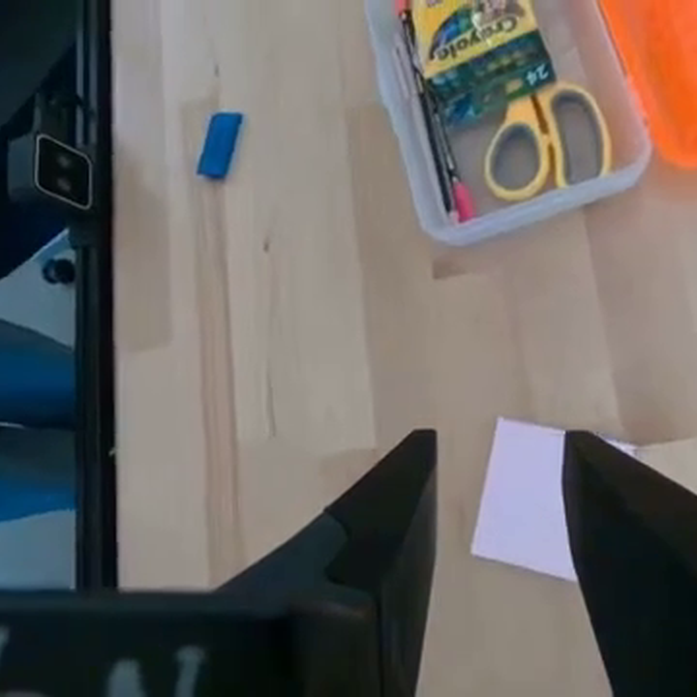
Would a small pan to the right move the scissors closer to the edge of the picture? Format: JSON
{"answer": "no"}
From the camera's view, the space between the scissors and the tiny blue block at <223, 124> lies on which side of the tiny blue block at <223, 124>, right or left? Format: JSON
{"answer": "right"}
